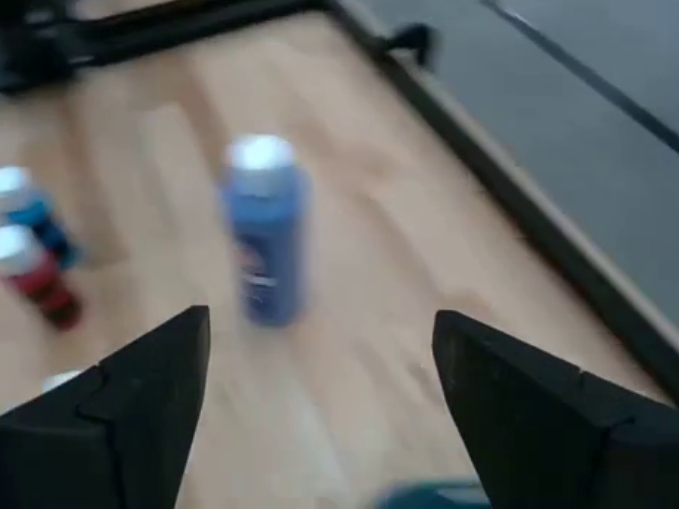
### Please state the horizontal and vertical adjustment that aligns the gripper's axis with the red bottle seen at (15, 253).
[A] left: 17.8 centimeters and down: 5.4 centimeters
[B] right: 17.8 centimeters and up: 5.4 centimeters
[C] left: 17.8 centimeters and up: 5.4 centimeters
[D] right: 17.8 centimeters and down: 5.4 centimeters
A

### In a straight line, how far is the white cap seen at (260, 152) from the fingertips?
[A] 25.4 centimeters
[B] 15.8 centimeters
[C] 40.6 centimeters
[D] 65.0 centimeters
B

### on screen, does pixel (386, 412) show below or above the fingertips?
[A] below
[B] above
A

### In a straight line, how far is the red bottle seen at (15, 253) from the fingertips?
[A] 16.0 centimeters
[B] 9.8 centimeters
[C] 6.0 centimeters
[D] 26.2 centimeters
D

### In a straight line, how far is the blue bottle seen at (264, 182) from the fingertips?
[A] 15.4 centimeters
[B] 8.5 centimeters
A

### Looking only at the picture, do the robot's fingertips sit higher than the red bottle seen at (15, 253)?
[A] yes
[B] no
B

